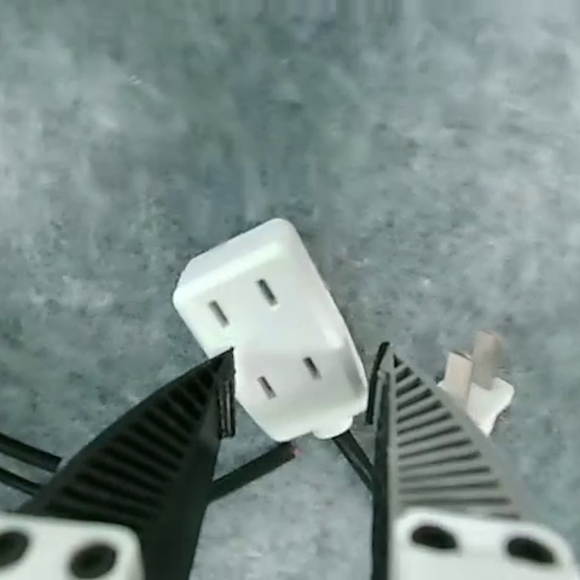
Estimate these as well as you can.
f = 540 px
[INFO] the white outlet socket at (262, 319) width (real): 0.026 m.
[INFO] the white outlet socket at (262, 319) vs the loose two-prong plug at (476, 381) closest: The white outlet socket.
